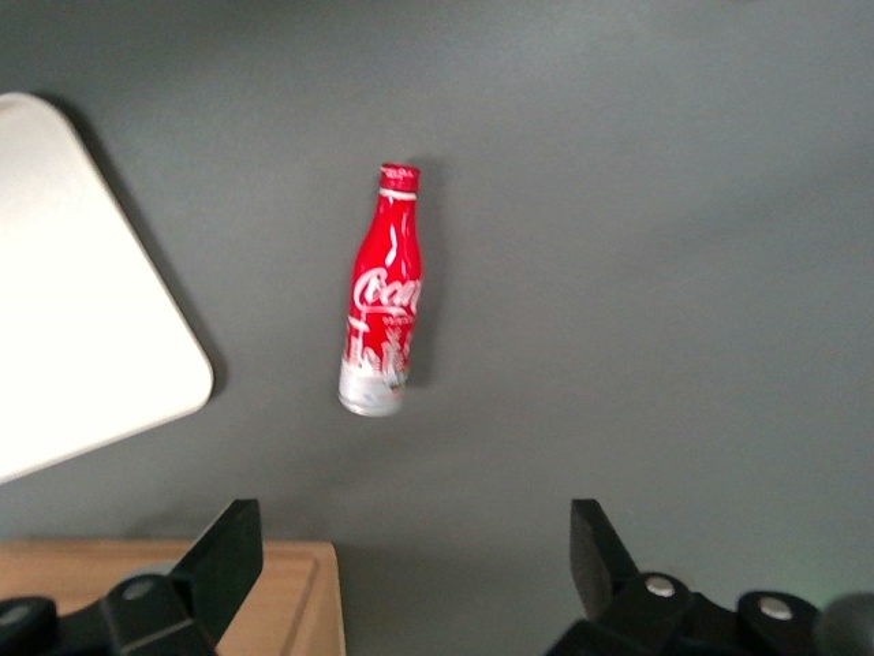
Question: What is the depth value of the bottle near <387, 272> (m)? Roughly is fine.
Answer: 0.37 meters.

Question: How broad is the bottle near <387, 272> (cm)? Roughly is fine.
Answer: 5 centimeters.

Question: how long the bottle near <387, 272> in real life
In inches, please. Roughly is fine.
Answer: 7 inches.

